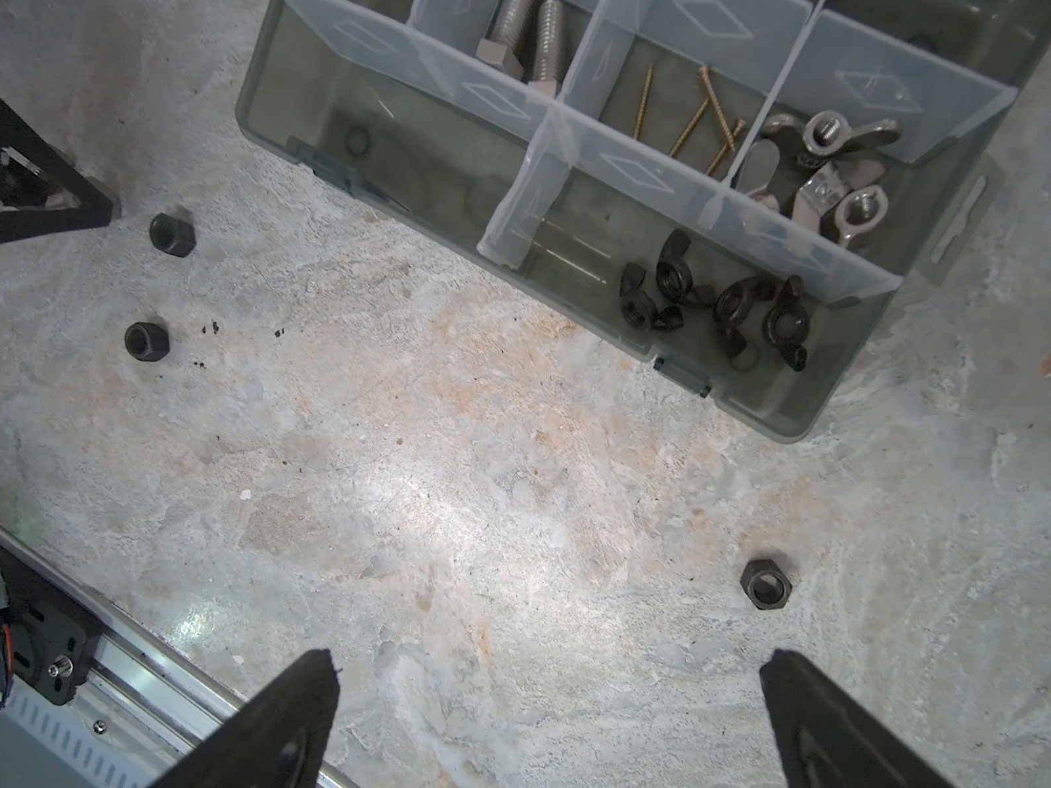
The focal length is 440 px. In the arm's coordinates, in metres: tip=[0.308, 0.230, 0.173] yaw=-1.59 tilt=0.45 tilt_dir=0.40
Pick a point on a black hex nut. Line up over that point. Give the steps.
Black hex nut: pixel (764, 584)
Spot straight below the gripper: (598, 503)
Error right in the picture: about 0.088 m
Error up in the picture: about -0.036 m
Picture right, in the arm's axes = (cos(yaw), sin(yaw)) = (cos(-1.59), sin(-1.59)) = (-0.019, -1.000)
Picture up, in the arm's axes = (-sin(yaw), cos(yaw)) = (1.000, -0.019)
Move = error right * picture right + error up * picture up = 0.088 * (-0.019, -1.000) + (-0.036) * (1.000, -0.019) = (-0.038, -0.087) m
Target = tip + move = (0.308, 0.230) + (-0.038, -0.087) = (0.270, 0.143) m
Distance to move = sqrt((-0.038)^2 + (-0.087)^2) = 0.095 m
Lined up before moving (within 0.02 m)? 0.095 >= 0.02, so no
